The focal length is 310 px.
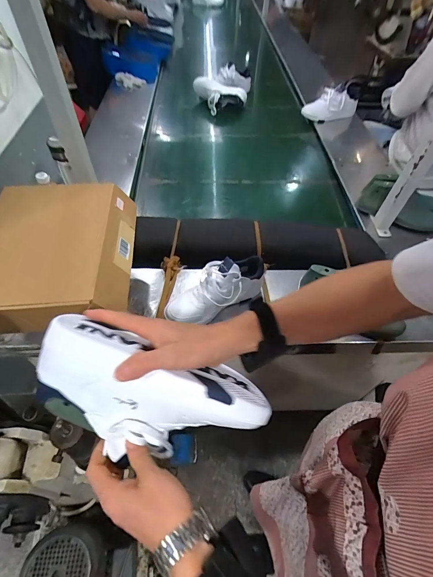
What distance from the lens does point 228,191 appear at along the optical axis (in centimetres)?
113.9

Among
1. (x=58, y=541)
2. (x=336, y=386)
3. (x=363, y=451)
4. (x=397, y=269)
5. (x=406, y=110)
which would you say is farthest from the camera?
(x=406, y=110)

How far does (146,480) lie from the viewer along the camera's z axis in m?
0.311

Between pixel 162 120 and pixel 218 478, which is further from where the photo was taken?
pixel 162 120

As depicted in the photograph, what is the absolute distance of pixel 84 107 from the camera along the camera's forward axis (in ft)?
7.183

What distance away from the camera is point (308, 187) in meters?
1.155

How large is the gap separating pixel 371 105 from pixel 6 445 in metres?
2.420

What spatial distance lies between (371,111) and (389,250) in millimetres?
1591

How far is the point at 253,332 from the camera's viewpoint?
14.43 inches

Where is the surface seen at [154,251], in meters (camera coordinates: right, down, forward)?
(-0.171, -0.102, 0.867)

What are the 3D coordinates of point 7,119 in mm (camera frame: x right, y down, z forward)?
(-519, -419, 774)

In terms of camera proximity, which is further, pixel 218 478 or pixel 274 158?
pixel 274 158

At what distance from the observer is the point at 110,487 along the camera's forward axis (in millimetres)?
318

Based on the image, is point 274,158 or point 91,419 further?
point 274,158

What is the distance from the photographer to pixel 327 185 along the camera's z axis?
1175 millimetres

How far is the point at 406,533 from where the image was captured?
27.2cm

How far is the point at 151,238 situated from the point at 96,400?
600 millimetres

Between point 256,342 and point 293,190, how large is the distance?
909 mm

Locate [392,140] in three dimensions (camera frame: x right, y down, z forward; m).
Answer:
(0.759, -0.641, 1.349)

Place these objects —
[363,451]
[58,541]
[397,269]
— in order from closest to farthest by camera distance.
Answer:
[397,269], [363,451], [58,541]

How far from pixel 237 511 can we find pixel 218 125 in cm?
165.3

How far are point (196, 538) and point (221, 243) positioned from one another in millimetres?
703

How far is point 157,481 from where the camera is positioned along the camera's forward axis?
312mm
